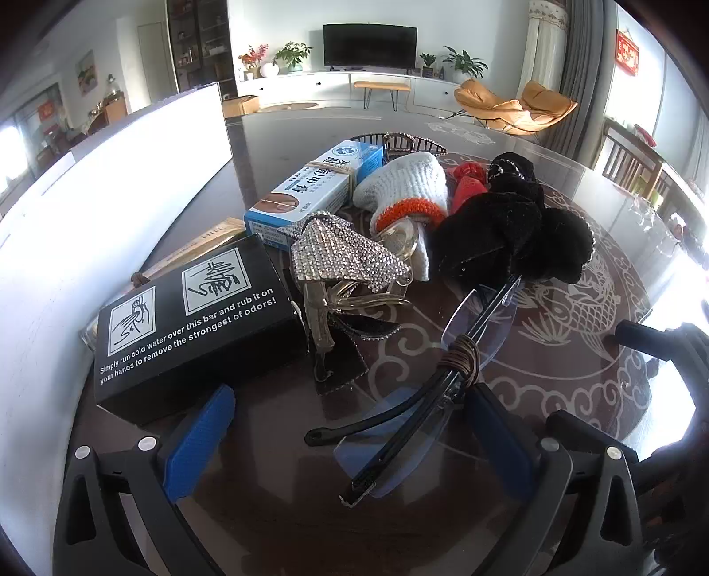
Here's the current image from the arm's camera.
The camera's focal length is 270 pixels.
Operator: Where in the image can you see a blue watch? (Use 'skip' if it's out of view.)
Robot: skip
Operator: How far is the black box at [195, 328] from me, looking through this camera? Report lengths in metres. (Use 'skip' if it's out of view.)
Robot: 0.10 m
Operator: i need the depth for the rhinestone hair clip at [341, 262]
Report lengths in metres. (Use 'skip' if it's out of view.)
Robot: 0.09 m
Operator: I'd like the distance from the camera to the spot at [123, 238]. Report lengths in metres.
Robot: 0.13 m
Operator: Need depth of the blue-and-white carton at [310, 191] from the camera. Report lengths in metres. (Use 'skip' if it's out of view.)
Robot: 0.18 m
Operator: Where in the image do you see the white knit glove, and how far from the camera (in metres)? (Use 'skip' if it's out of view.)
Robot: [403, 186], 0.15 m
